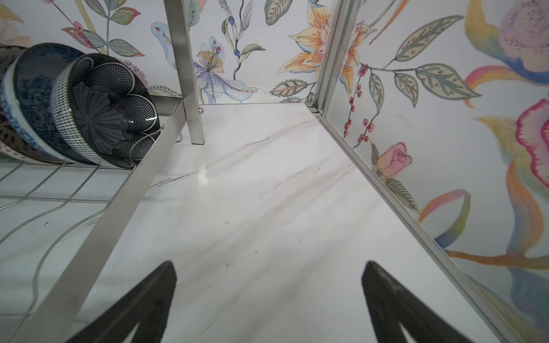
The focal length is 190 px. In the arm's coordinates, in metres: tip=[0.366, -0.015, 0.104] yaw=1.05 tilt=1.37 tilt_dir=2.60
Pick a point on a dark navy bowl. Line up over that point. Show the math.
Dark navy bowl: at (103, 109)
Where the gripper would land: (254, 329)
Offset right in the image: about -0.193 m
Offset up in the image: about 0.178 m
Image right, in the arm's axes = (cos(yaw), sin(yaw)) = (cos(1.05), sin(1.05)) = (0.498, 0.867)
Image up, in the arm's axes = (-sin(yaw), cos(yaw)) = (-0.867, 0.498)
Move = offset right * image right + offset up * image up = -0.193 * (0.498, 0.867) + 0.178 * (-0.867, 0.498) = (-0.250, -0.079) m
Target = tip + move = (0.366, -0.015) + (-0.250, -0.079) = (0.116, -0.094) m
Distance to move = sqrt((-0.250)^2 + (-0.079)^2) = 0.262 m
Already lined up (within 0.02 m)? 0.262 >= 0.02, so no
